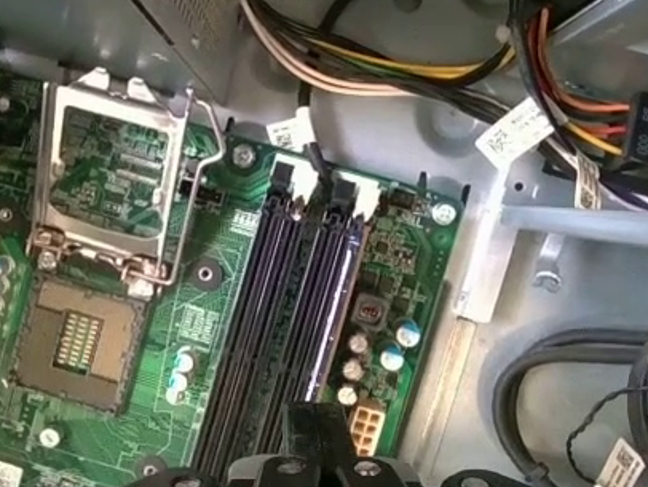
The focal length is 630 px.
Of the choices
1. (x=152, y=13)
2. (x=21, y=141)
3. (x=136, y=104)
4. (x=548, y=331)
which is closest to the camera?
(x=152, y=13)

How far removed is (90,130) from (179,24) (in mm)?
94

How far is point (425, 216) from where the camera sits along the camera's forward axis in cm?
22.2

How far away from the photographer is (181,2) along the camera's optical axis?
0.132 m

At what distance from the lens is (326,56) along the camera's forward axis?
0.210 metres

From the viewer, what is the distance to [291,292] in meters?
0.220

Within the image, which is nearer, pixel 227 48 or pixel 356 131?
pixel 227 48

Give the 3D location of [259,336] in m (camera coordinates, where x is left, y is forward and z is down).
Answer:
(0.022, 0.217, 0.032)

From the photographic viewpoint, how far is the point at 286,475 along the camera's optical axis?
10.9 cm

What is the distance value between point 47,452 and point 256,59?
16.1 centimetres

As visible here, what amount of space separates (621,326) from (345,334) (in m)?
0.104

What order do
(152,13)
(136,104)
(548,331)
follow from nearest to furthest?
(152,13)
(136,104)
(548,331)

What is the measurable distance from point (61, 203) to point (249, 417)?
0.100 metres

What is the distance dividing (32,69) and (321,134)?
0.107 meters

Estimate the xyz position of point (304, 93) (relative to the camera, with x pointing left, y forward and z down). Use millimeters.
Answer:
(7, 217, -52)

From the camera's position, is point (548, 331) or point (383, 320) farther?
point (548, 331)

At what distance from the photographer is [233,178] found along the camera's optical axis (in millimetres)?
218

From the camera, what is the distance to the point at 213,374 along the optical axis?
0.222 metres

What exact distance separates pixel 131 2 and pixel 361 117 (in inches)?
5.24

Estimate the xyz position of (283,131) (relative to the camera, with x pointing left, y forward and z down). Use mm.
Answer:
(15, 224, -40)

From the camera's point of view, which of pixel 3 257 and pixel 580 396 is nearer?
pixel 3 257

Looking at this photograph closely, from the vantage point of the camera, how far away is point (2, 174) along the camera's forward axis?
0.702 ft

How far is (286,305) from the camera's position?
0.720 ft
